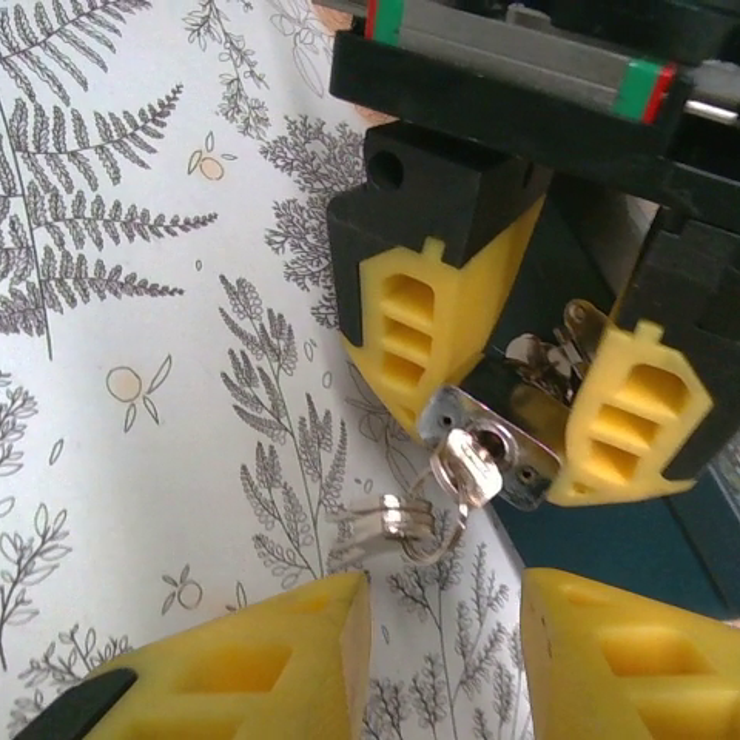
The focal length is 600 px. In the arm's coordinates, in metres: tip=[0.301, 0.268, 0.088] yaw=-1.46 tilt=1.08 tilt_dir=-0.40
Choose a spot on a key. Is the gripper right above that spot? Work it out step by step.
Key: pixel (466, 466)
Spot straight below the gripper: (232, 621)
Gap right in the picture ≈ 0.017 m
Gap up in the picture ≈ 0.027 m
Picture right, in the arm's axes = (cos(yaw), sin(yaw)) = (cos(-1.46), sin(-1.46)) = (0.111, -0.994)
Picture up, in the arm's axes = (-sin(yaw), cos(yaw)) = (0.994, 0.111)
Move = gap right × picture right + gap up × picture up = 0.017 × (0.111, -0.994) + 0.027 × (0.994, 0.111) = (0.029, -0.014) m
New position = tip + move = (0.301, 0.268) + (0.029, -0.014) = (0.330, 0.254) m
Distance to move = √(0.029² + (-0.014)²) = 0.032 m
Lined up (within 0.02 m)? 0.032 ≥ 0.02, so no
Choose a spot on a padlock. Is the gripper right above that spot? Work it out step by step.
Padlock: pixel (528, 467)
Spot straight below the gripper: (232, 621)
Gap right in the picture ≈ 0.029 m
Gap up in the picture ≈ 0.028 m
Picture right, in the arm's axes = (cos(yaw), sin(yaw)) = (cos(-1.46), sin(-1.46)) = (0.111, -0.994)
Picture up, in the arm's axes = (-sin(yaw), cos(yaw)) = (0.994, 0.111)
Move = gap right × picture right + gap up × picture up = 0.029 × (0.111, -0.994) + 0.028 × (0.994, 0.111) = (0.031, -0.026) m
New position = tip + move = (0.301, 0.268) + (0.031, -0.026) = (0.332, 0.242) m
Distance to move = √(0.031² + (-0.026)²) = 0.040 m
Lined up (within 0.02 m)? 0.040 ≥ 0.02, so no
